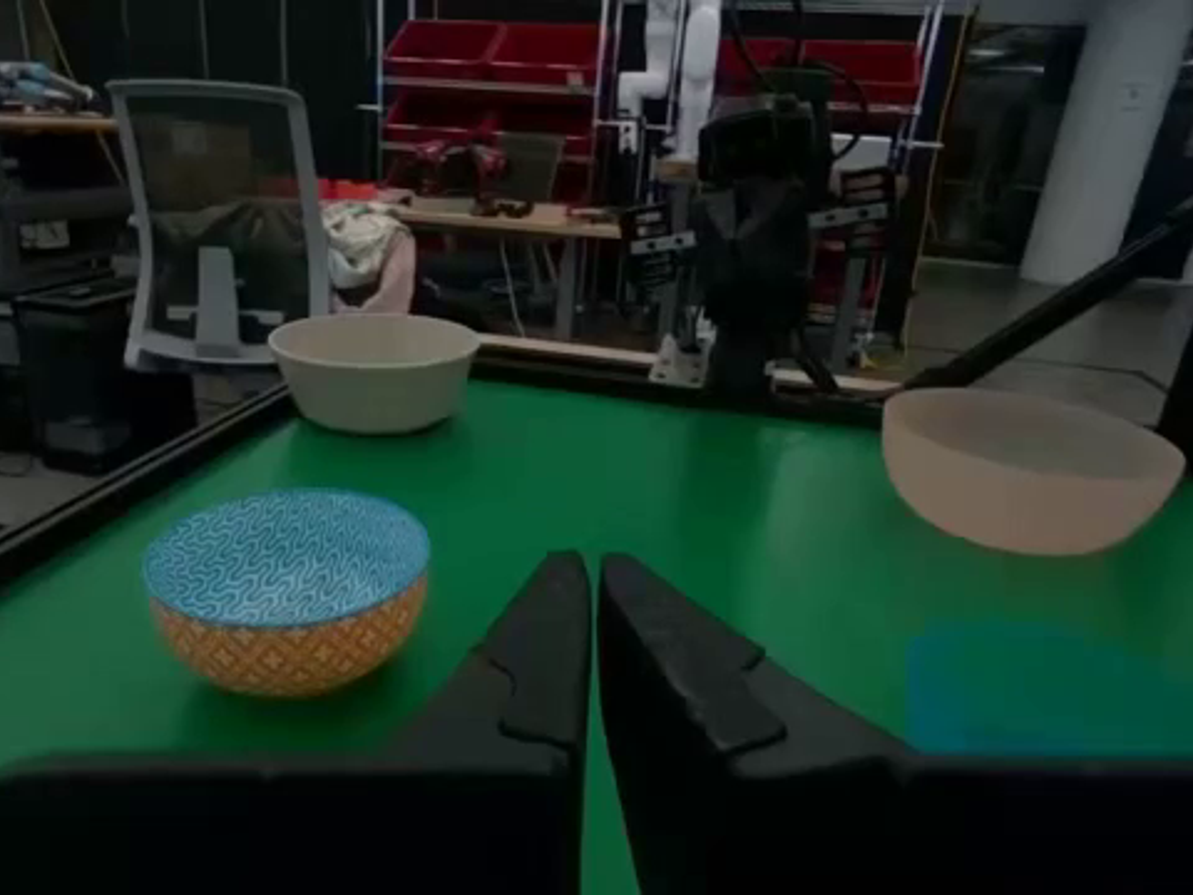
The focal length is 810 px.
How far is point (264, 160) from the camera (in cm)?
212.8
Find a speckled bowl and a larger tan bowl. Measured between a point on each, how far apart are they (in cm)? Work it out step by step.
Speckled bowl: pixel (287, 575), depth ≈ 37.1 cm
Larger tan bowl: pixel (1037, 476), depth ≈ 48.0 cm
Difference in the image plane ≈ 41.9 cm
Depth difference = 48.0 − 37.1 = 10.9 cm
Distance = √(difference in the image plane² + depth difference²) = √(41.9² + 10.9²) = 43.3 cm
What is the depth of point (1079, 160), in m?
4.533
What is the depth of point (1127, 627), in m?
0.455
